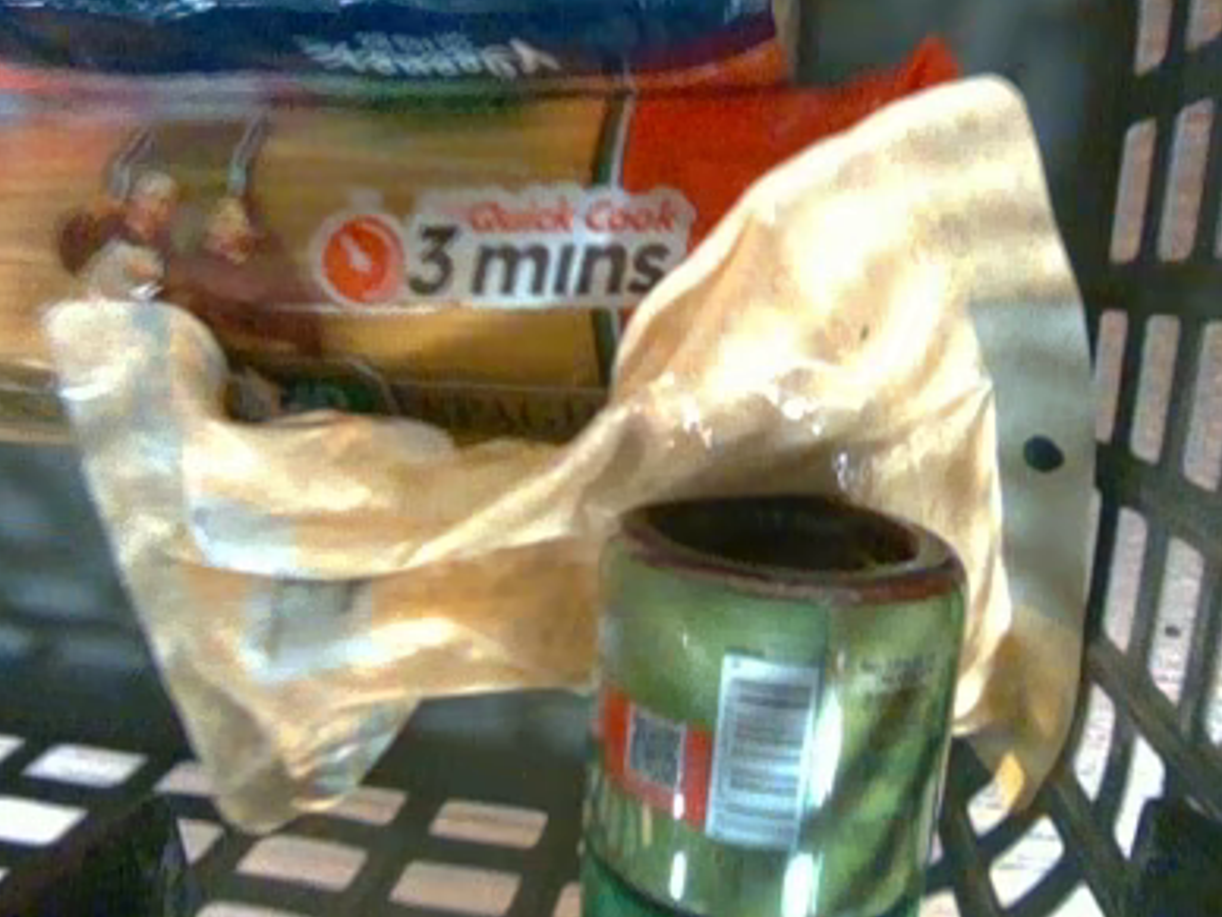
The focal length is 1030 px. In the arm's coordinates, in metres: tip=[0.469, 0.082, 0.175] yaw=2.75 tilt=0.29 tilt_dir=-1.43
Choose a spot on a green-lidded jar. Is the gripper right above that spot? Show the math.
Green-lidded jar: pixel (782, 600)
Spot straight below the gripper: (731, 621)
Error right in the image ≈ 0.008 m
Error up in the image ≈ 0.003 m
Image right, in the arm's axes = (cos(yaw), sin(yaw)) = (cos(2.75), sin(2.75)) = (-0.924, 0.382)
Image up, in the arm's axes = (-sin(yaw), cos(yaw)) = (-0.382, -0.924)
Move = error right · image right + error up · image up = 0.008 · (-0.924, 0.382) + 0.003 · (-0.382, -0.924) = (-0.009, 0.000) m
Goal = tip + move = (0.469, 0.082) + (-0.009, 0.000) = (0.460, 0.082) m
Distance to move = √((-0.009)² + 0.000²) = 0.009 m
Lined up (within 0.02 m)? 0.009 < 0.02, so yes
